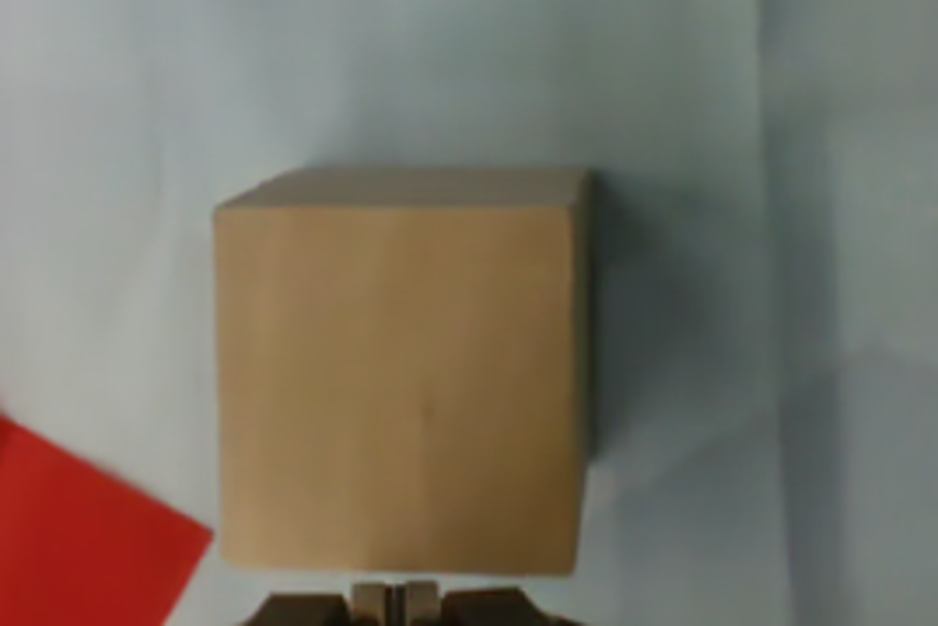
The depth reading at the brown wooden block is 25.3 cm.
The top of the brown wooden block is 5.7 cm above the table.
